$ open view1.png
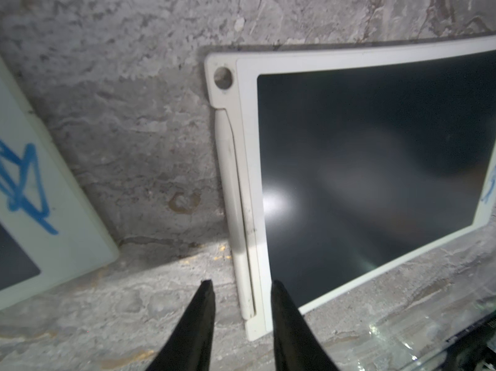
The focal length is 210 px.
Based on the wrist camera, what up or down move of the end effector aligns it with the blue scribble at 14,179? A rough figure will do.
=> Estimate: 53 millimeters up.
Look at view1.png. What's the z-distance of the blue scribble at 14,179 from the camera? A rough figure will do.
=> Depth: 75 millimeters.
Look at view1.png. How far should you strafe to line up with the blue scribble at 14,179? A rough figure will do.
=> Best guess: 84 millimeters to the left.
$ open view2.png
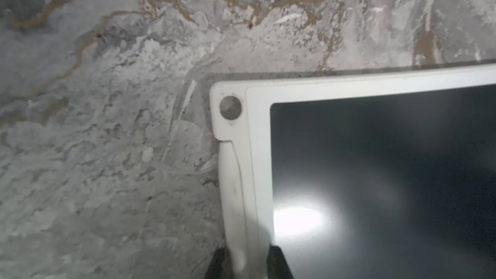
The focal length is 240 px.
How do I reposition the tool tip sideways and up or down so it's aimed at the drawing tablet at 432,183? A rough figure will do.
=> 74 millimeters to the right and 24 millimeters up, then it's aligned.
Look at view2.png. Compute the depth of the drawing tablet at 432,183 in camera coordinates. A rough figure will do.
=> 99 millimeters, roughly.
